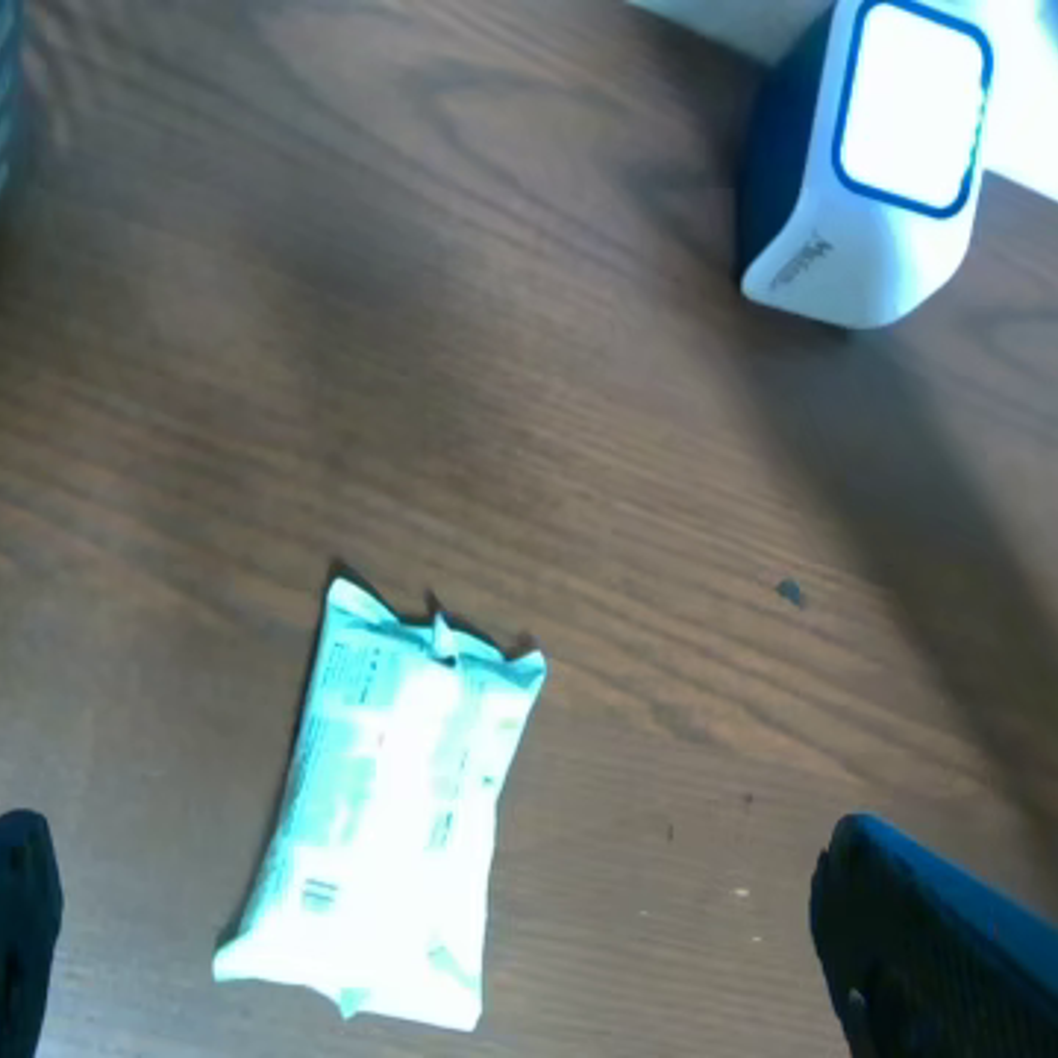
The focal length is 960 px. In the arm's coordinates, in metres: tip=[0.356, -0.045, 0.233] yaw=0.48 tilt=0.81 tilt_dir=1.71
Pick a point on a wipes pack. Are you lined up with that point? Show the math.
Wipes pack: pixel (368, 906)
Going straight down, the gripper lands at: (181, 829)
Offset right in the picture ≈ 0.057 m
Offset up in the picture ≈ -0.023 m
Picture right, in the arm's axes = (cos(yaw), sin(yaw)) = (cos(0.48), sin(0.48)) = (0.887, 0.462)
Picture up, in the arm's axes = (-sin(yaw), cos(yaw)) = (-0.462, 0.887)
Move = offset right · picture right + offset up · picture up = 0.057 · (0.887, 0.462) + (-0.023) · (-0.462, 0.887) = (0.061, 0.006) m
Target = tip + move = (0.356, -0.045) + (0.061, 0.006) = (0.417, -0.039) m
Length of the move = √(0.061² + 0.006²) = 0.061 m
Lined up (within 0.02 m)? 0.061 ≥ 0.02, so no
